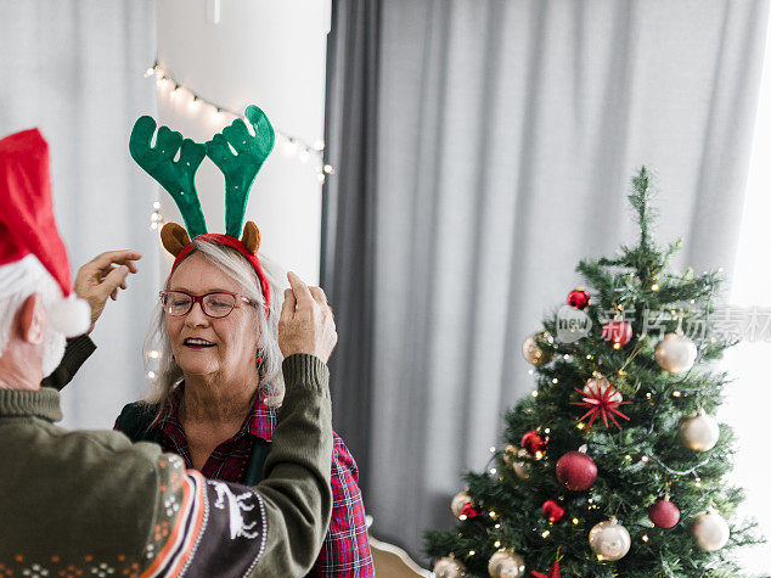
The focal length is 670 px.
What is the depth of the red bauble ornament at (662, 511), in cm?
146.9
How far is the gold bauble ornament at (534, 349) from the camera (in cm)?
168.5
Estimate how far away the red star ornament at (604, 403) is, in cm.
151.7
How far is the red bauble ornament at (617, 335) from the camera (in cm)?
151.7
